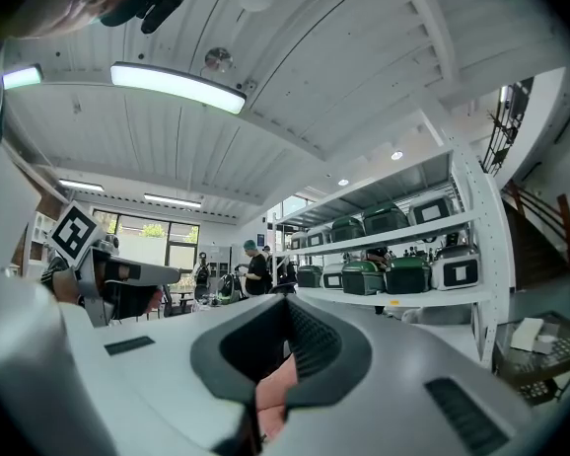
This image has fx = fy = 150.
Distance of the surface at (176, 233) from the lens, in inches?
Roughly 143.1 inches
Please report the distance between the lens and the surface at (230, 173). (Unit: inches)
Roughly 92.5 inches
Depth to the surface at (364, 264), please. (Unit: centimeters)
Roughly 101.5 centimeters
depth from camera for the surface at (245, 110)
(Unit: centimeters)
Roughly 124.1 centimeters
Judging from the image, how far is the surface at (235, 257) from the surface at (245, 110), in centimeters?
Roughly 356.5 centimeters
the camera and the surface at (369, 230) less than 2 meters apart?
Yes
